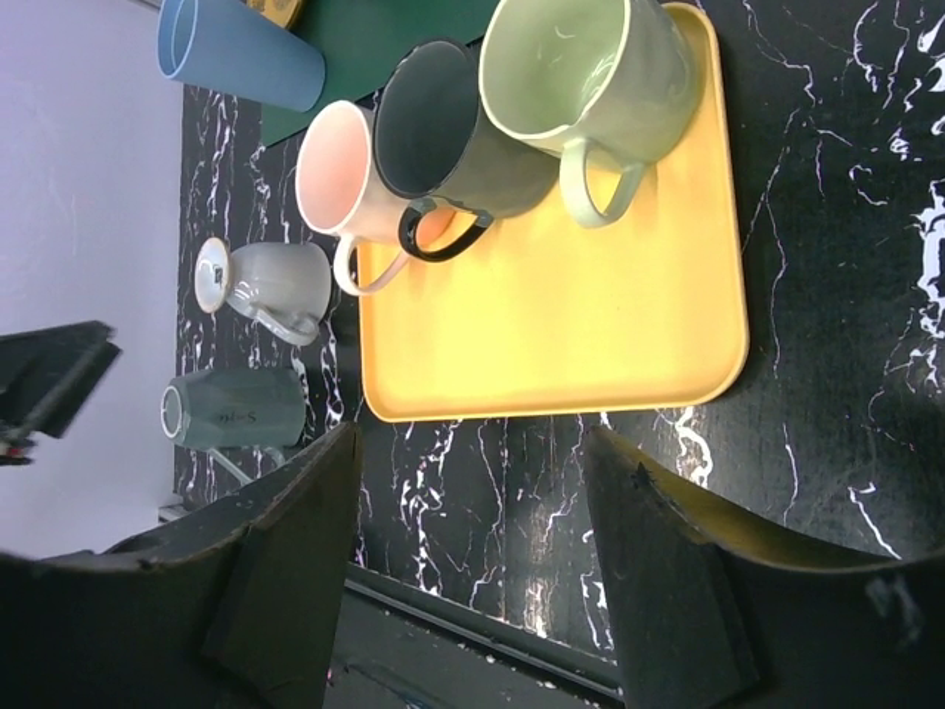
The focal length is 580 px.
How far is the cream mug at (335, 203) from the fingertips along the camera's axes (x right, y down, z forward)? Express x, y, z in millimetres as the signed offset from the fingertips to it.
-101, -133, 267

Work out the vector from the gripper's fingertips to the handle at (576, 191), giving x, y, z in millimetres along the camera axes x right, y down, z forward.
48, -98, 120

